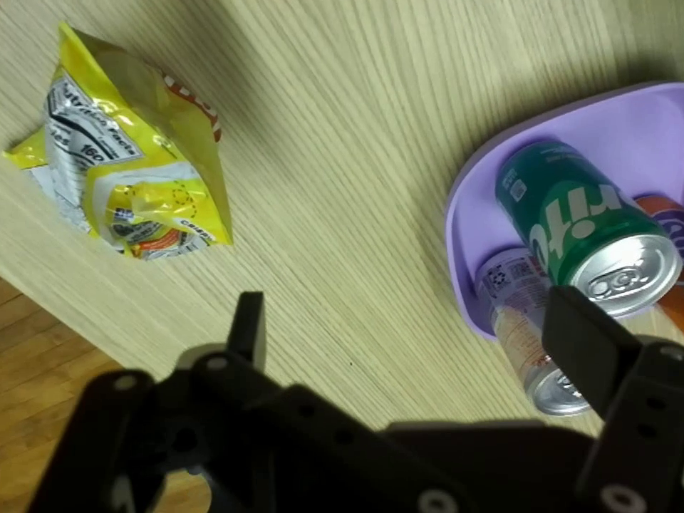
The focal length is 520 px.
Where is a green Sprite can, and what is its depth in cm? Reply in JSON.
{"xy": [602, 246], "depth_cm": 24.9}
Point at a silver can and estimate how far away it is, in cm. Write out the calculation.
Pixel: (513, 282)
Endpoints: (498, 254), (569, 414)
Size in pixels = √((569 - 498)² + (414 - 254)²) = 175 px
Real size ≈ 11.5 cm
Distance = focal length · real size / size in pixels = 520 · 11.5 / 175 = 34.2 cm
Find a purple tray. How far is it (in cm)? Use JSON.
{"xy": [655, 132], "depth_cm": 32.5}
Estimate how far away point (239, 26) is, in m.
0.275
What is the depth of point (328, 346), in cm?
42.3
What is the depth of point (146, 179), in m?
0.243
